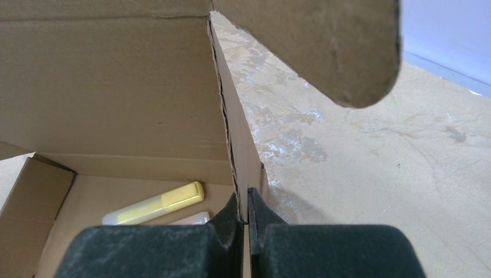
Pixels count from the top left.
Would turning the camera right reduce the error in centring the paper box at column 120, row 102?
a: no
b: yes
a: no

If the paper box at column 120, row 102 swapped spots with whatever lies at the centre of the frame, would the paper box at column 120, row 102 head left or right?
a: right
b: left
a: right

